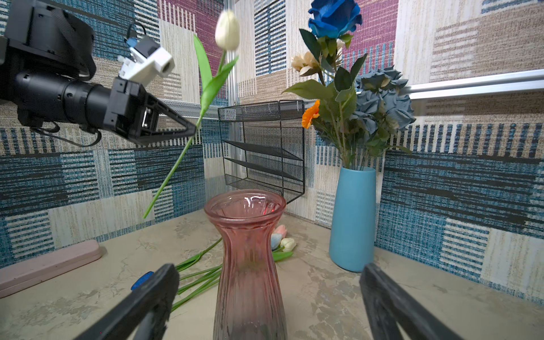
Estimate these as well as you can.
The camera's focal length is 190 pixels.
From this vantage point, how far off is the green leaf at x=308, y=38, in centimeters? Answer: 26.6 centimeters
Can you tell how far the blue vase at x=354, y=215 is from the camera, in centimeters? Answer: 41.0 centimeters
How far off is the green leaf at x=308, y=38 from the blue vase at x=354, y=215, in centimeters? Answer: 32.7 centimeters
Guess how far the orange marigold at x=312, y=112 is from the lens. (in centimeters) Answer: 45.2 centimeters
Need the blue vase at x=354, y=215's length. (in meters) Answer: 0.211 meters
